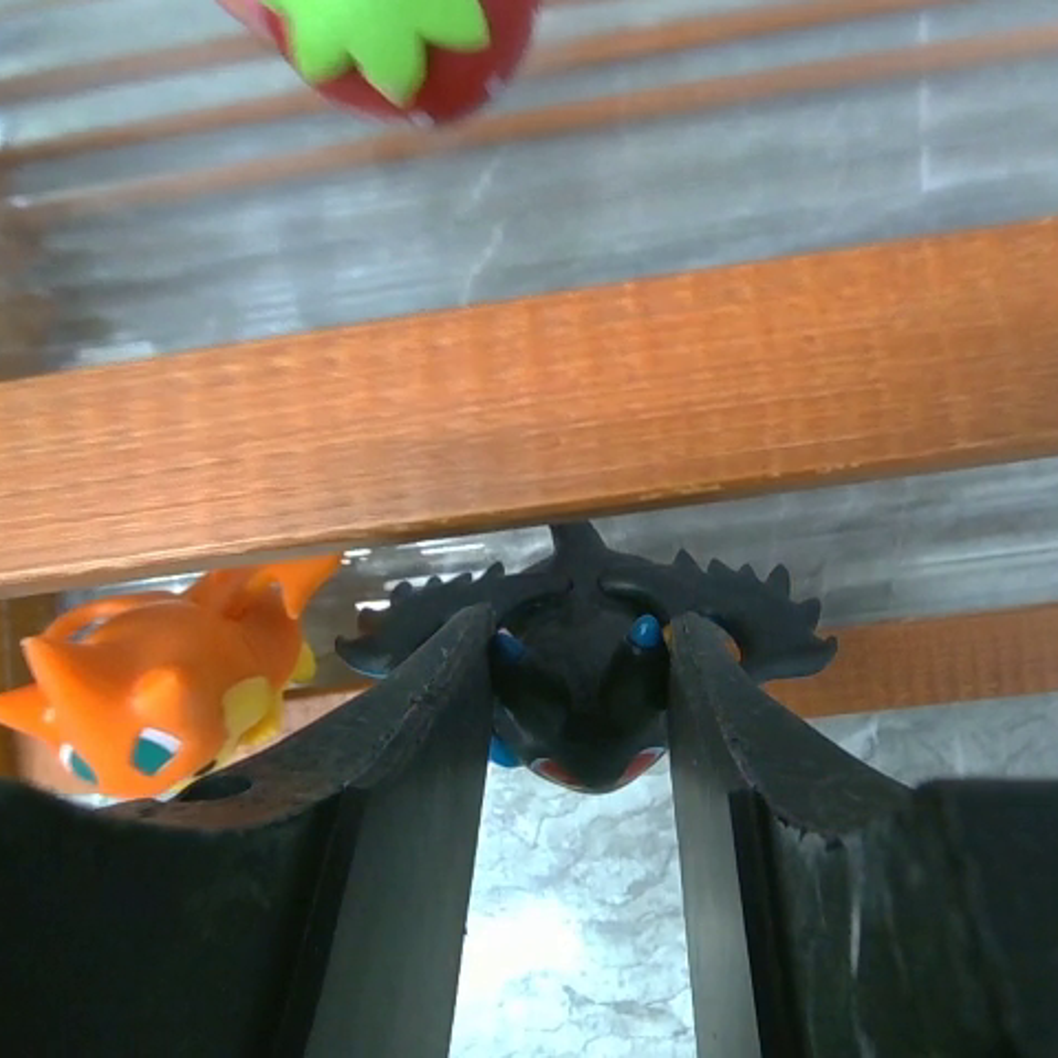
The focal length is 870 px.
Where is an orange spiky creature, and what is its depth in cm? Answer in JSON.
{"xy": [155, 684], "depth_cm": 15.7}
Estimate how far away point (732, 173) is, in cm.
23.8
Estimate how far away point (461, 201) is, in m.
0.24
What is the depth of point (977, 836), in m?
0.03
